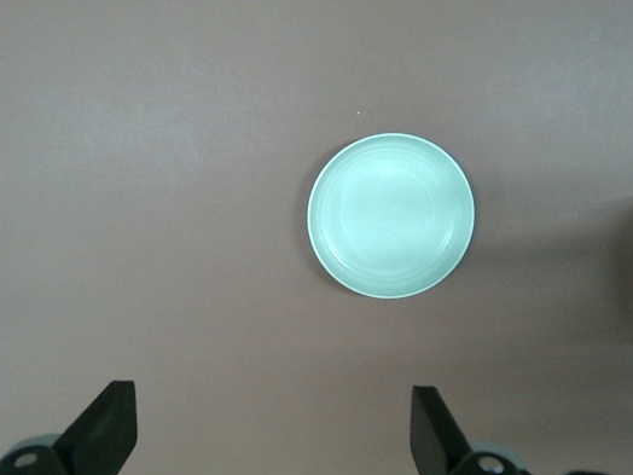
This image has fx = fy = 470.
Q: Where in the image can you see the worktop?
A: column 132, row 180
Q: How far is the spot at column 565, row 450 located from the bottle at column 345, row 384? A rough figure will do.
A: Not in this picture
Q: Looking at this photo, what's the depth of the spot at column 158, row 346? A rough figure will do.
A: 57cm
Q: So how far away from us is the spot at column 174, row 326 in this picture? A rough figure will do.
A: 56cm
